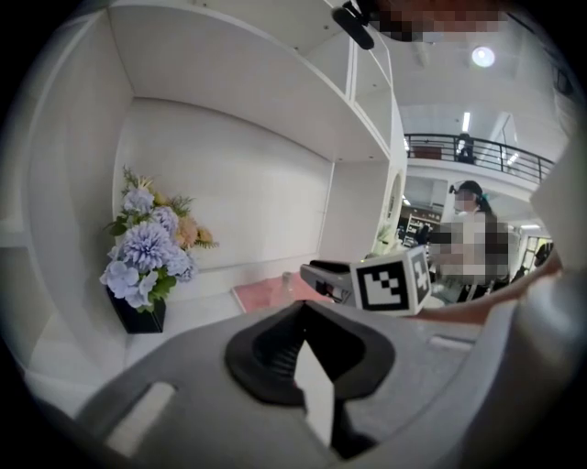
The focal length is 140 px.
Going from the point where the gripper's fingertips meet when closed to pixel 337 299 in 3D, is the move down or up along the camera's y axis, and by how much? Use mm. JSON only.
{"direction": "down", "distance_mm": 44}

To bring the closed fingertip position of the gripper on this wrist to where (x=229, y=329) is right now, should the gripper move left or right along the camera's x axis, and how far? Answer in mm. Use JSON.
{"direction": "left", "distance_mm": 45}

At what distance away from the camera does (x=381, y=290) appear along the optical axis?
0.429 feet

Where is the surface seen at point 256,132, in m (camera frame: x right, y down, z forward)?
(-0.120, -0.301, 0.347)

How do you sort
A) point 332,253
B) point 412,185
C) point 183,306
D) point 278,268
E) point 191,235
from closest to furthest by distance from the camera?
point 191,235 → point 183,306 → point 278,268 → point 332,253 → point 412,185

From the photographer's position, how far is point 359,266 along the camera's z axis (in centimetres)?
15.1

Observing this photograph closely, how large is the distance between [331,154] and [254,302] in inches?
23.01

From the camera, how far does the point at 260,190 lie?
413 millimetres

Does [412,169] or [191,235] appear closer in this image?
[191,235]

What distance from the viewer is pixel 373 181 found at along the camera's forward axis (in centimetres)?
45.2

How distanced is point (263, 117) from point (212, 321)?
545 mm

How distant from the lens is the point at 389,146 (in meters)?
0.382

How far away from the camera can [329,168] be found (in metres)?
0.590

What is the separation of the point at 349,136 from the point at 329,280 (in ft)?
1.241

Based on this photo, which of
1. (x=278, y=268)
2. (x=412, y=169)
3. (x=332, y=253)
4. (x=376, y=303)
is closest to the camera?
(x=376, y=303)

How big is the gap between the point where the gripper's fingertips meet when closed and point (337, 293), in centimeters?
9.8

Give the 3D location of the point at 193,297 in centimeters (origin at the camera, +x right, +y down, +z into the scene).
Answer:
(-30.2, 18.7, 33.0)

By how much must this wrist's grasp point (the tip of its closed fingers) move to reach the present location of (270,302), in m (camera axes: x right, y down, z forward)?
(-0.087, 0.150, 0.268)

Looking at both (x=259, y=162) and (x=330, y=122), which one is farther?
(x=259, y=162)

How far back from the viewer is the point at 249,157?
36.0 centimetres

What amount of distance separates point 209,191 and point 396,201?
72.56 inches

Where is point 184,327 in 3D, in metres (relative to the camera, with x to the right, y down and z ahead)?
(-0.270, 0.226, 0.240)

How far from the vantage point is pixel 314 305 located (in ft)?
0.314

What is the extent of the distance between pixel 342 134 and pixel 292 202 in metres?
0.283

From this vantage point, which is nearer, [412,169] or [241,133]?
[241,133]

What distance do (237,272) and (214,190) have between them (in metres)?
0.256

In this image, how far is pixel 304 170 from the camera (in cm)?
50.3
